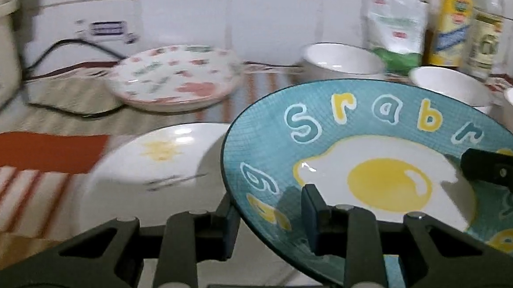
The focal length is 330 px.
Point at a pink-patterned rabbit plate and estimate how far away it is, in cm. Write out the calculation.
Location: (170, 77)
Opposite edges: (107, 82), (241, 75)
Apparent span = √((241 - 107)² + (82 - 75)²) = 134 px
Actual span ≈ 19.2 cm
Distance = focal length · actual span / apparent span = 330 · 19.2 / 134 = 47.3 cm
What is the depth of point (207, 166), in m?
0.31
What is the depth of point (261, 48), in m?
0.55
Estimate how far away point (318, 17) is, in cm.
53.1
